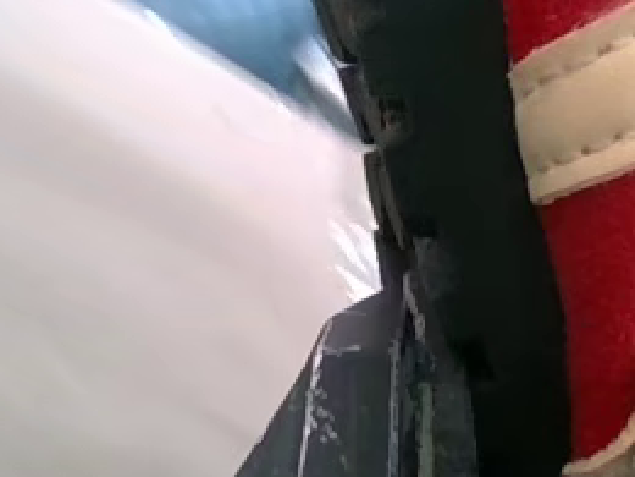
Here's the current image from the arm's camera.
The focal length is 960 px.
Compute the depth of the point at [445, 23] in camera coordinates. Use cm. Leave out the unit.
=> 6.4
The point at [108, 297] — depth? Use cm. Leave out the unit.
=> 42.7
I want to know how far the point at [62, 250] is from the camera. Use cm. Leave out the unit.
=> 43.3
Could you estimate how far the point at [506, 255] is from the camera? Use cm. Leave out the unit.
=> 6.8
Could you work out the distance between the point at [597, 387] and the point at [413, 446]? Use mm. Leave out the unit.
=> 15
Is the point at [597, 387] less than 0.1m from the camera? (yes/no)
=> yes
